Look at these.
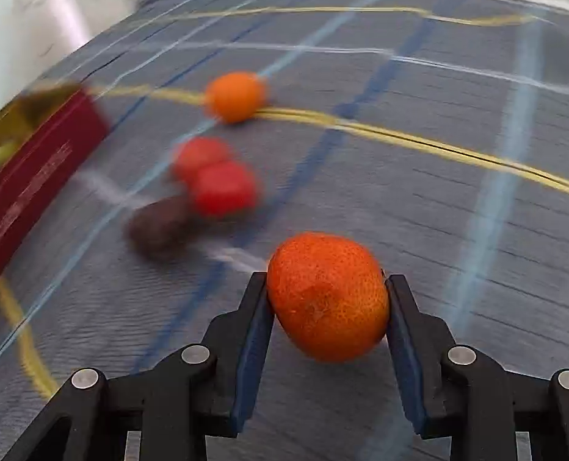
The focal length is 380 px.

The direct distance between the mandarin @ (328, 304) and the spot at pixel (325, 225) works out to 88mm.
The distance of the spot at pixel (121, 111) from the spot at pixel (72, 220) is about 143mm.
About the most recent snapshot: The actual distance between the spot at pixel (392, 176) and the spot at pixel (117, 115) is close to 267mm.
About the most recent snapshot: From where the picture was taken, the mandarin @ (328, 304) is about 93mm away.
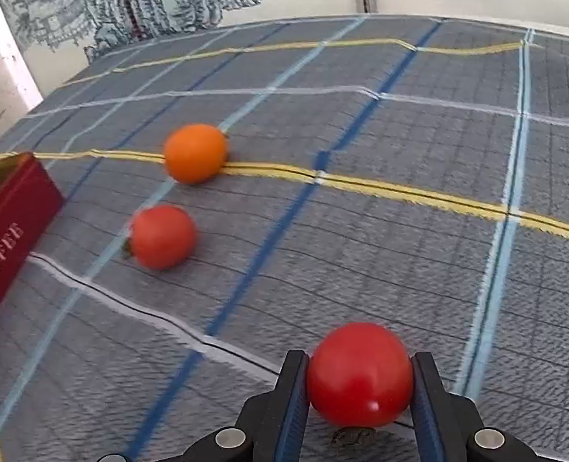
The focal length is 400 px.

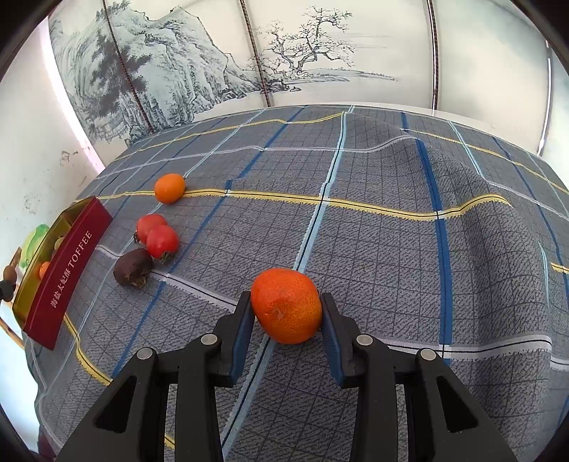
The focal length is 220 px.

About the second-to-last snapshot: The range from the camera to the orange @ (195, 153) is 232mm.
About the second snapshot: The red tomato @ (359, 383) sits 98mm from the camera.
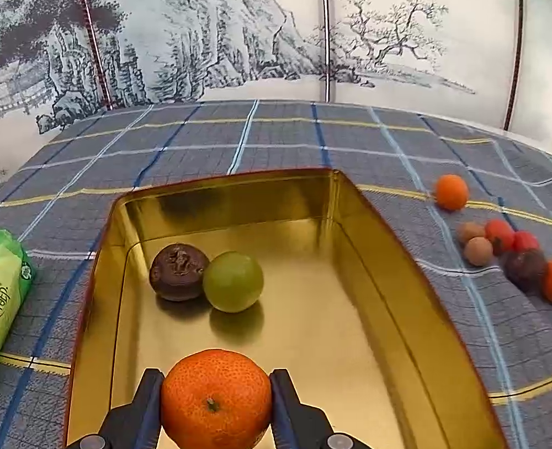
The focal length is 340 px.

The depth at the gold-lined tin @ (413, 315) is 176mm.
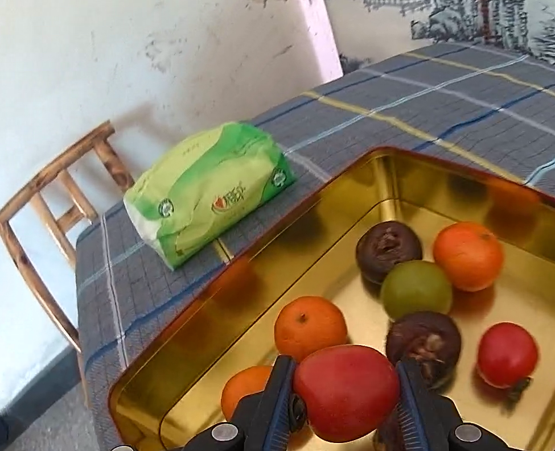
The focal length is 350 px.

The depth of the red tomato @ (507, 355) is 121mm.
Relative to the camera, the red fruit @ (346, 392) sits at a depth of 91mm.
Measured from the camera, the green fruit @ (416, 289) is 157mm away.
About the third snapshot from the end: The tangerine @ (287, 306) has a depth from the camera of 94mm.
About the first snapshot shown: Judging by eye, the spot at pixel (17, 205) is 230mm from the camera.
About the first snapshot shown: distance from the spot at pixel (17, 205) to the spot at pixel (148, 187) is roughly 112mm
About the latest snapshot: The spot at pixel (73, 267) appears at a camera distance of 743mm.
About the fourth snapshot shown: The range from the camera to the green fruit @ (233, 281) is 194mm.
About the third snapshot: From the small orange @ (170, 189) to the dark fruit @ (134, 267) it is 114mm.
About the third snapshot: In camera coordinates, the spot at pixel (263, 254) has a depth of 163mm.
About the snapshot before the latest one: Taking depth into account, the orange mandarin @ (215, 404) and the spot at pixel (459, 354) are 114mm apart.
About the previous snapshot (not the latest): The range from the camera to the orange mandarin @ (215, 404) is 89mm.
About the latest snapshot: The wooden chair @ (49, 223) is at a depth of 699mm.
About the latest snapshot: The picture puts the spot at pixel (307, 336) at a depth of 163mm.
